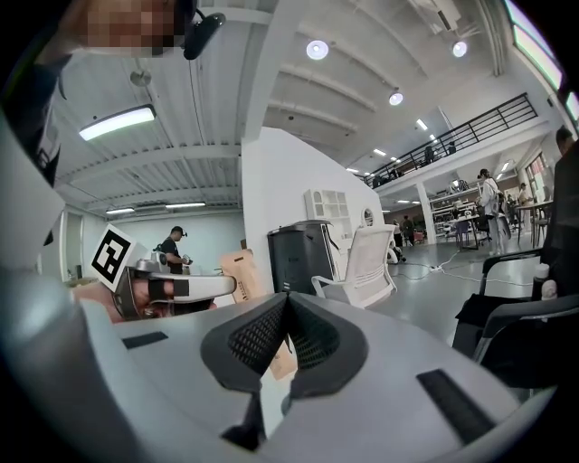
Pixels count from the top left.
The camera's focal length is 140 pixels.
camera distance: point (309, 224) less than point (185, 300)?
nope
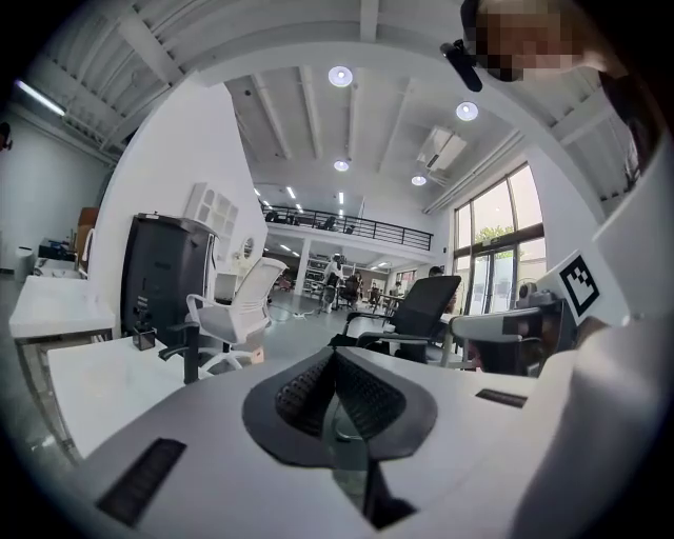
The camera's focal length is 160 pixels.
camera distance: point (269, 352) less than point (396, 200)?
yep
